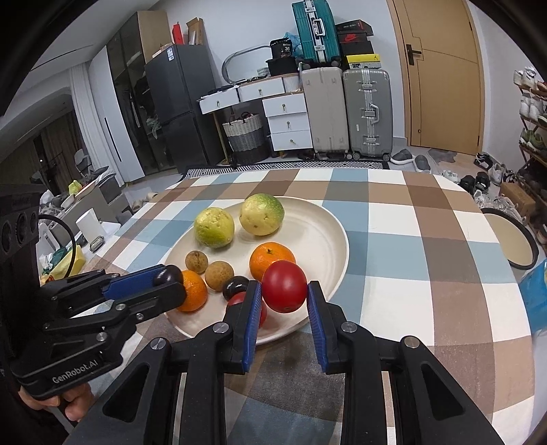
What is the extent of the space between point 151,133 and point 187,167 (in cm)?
87.3

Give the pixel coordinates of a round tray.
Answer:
(511,240)

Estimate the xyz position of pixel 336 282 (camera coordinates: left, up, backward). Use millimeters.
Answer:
(-46, -40, -174)

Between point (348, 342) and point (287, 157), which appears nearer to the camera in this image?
point (348, 342)

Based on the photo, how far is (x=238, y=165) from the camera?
2093mm

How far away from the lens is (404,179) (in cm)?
33.8

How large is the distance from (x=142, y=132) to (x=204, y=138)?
1.275m

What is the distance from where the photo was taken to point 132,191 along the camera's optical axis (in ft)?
8.565

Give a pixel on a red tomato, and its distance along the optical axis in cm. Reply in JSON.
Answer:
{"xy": [284, 291], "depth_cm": 12.0}

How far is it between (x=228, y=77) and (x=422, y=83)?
2.130 meters

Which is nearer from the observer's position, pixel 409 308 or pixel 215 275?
pixel 409 308

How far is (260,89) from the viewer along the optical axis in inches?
61.33

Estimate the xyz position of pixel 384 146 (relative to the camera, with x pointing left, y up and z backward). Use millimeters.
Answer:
(-873, 772, -1533)

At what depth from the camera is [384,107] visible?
4.287ft

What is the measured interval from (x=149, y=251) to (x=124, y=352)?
0.624 feet

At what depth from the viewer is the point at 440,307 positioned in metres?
0.149

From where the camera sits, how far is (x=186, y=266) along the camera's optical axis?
23.1 cm

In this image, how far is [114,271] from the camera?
28.6 centimetres

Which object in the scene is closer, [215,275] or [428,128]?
[215,275]
